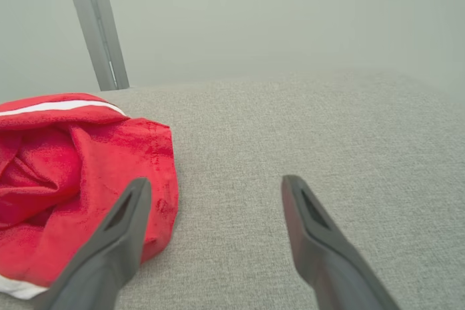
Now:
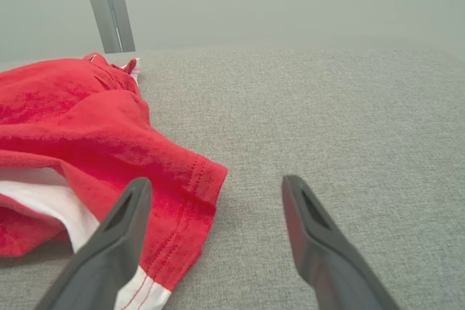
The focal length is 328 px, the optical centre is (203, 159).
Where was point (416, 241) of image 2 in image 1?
[393, 273]
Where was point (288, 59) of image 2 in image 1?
[272, 94]
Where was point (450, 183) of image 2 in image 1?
[425, 214]
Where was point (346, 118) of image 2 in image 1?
[326, 153]
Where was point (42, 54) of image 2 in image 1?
[38, 89]
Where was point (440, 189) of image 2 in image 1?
[415, 221]
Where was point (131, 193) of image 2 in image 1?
on the gripper
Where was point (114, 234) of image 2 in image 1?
on the gripper
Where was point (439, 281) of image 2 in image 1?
out of view
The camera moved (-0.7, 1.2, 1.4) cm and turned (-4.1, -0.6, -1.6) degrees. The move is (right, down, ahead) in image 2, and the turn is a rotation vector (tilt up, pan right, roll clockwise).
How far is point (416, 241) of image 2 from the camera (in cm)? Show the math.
In image 1: (393, 273)
Lens distortion: small
Corrected for the turn = (393, 273) rotated by (4.1, 0.6, 1.6) degrees = (390, 253)
Parallax in x = 390 - 416 = -26 px
Pixels from centre = 390 - 203 = 187 px
Depth = (focal length * move right - pixels from centre * move ahead) / parallax = (328 * (-0.7) - 187 * 1.4) / (-26) = (-229.6 - 261.8) / (-26) = -491.4 / (-26) = 18.9 cm
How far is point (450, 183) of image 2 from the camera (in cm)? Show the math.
In image 1: (425, 214)
Lens distortion: small
Corrected for the turn = (425, 214) rotated by (4.1, 0.6, 1.6) degrees = (426, 197)
Parallax in x = 426 - 450 = -24 px
Pixels from centre = 426 - 203 = 223 px
Depth = (focal length * move right - pixels from centre * move ahead) / parallax = (328 * (-0.7) - 223 * 1.4) / (-24) = (-229.6 - 312.2) / (-24) = -541.8 / (-24) = 22.6 cm
